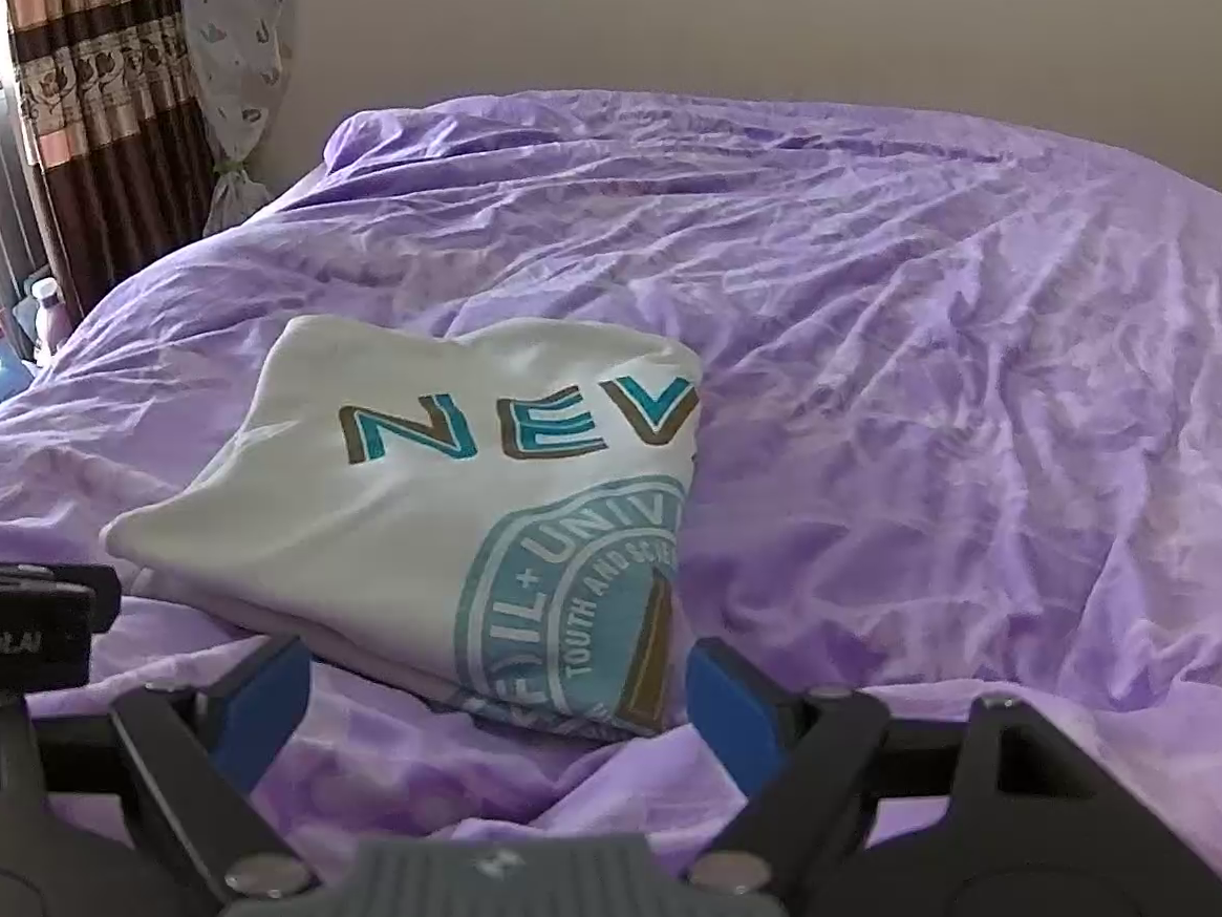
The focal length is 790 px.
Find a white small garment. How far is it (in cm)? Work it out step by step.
Position in the image: (459, 516)
Endpoints: (181, 493), (675, 536)
Size in pixels = √((675 − 181)² + (536 − 493)²) = 496 px
Physical size ≈ 21.8 cm
Distance from the camera = focal length × physical size ÷ size in pixels = 790 × 21.8 ÷ 496 = 34.7 cm
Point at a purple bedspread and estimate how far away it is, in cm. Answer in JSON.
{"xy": [1025, 417], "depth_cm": 46.3}
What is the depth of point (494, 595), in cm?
31.0
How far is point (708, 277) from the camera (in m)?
0.632
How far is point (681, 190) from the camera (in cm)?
85.4
